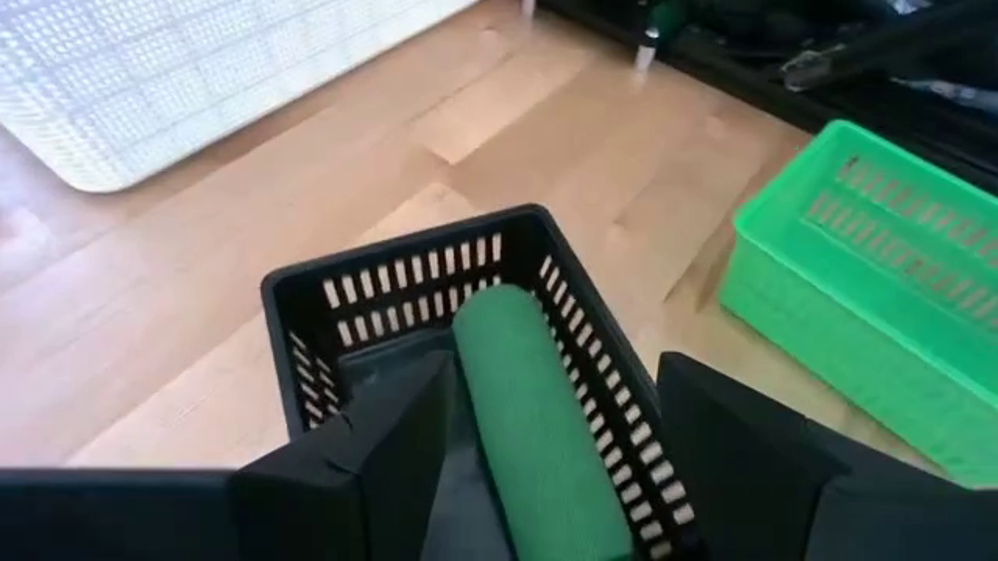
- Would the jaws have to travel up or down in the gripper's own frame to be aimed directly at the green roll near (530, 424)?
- It's down in the gripper's frame.
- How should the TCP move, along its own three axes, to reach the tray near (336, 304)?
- You'd move 7.7 cm to the left, 2.1 cm down and 9.0 cm forward.
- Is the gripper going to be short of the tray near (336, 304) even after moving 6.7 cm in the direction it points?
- yes
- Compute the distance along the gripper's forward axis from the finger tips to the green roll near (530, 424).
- Looks like 5.9 cm.
